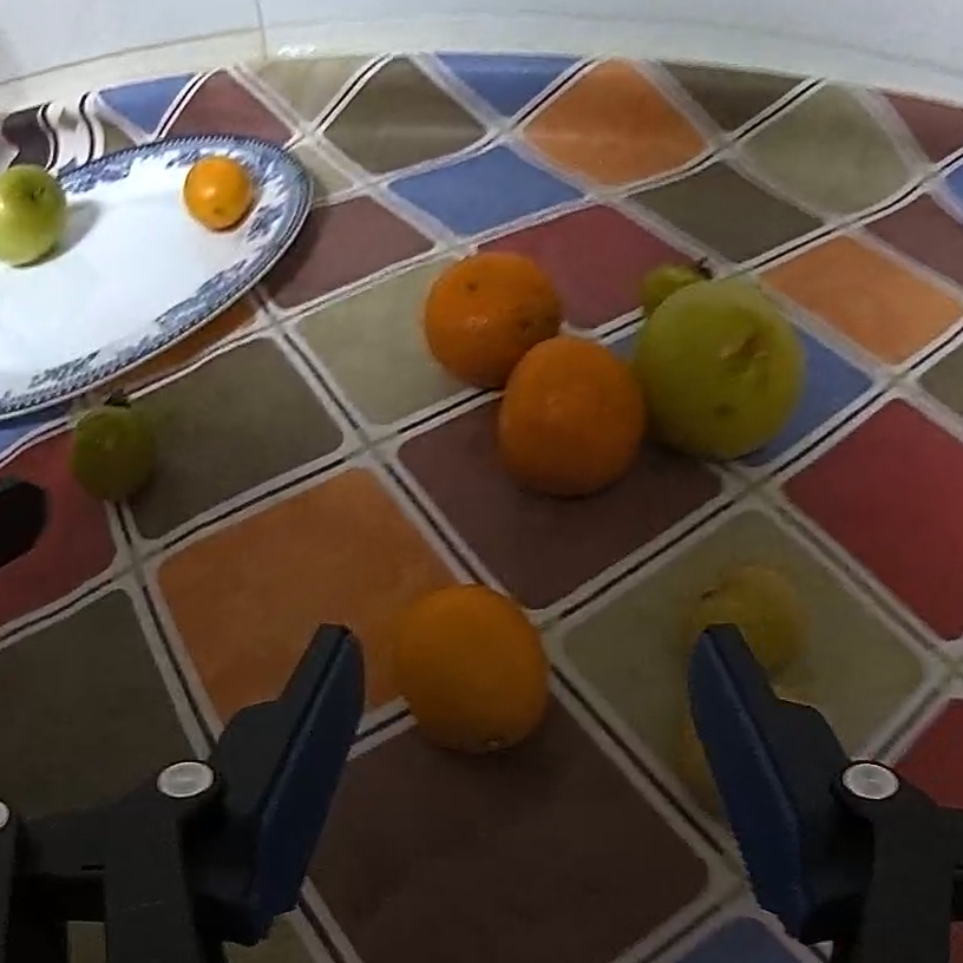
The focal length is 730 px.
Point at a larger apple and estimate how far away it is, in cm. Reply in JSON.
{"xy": [715, 358], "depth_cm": 17.5}
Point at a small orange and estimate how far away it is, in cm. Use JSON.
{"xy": [571, 421], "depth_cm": 17.4}
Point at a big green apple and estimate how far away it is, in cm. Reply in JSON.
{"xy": [20, 208], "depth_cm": 26.8}
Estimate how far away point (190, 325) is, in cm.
23.1
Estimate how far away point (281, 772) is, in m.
0.077
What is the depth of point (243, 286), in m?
0.245
